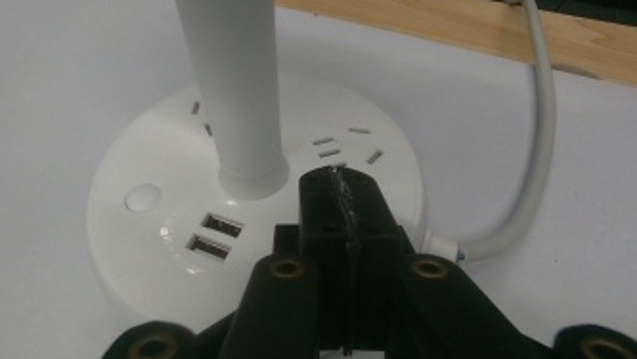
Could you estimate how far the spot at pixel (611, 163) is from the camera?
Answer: It's 19.0 centimetres away.
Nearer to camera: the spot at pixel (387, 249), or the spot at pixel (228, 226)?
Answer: The spot at pixel (387, 249), it seems.
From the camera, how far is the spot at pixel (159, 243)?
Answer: 12.6 centimetres or so.
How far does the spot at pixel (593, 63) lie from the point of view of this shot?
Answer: 26.9 centimetres or so.
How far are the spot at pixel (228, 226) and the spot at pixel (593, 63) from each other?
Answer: Roughly 25.8 centimetres in a straight line.
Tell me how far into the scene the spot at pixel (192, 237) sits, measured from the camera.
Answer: Maybe 12.7 centimetres.
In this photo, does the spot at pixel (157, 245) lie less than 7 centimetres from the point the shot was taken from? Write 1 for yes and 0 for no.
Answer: 0
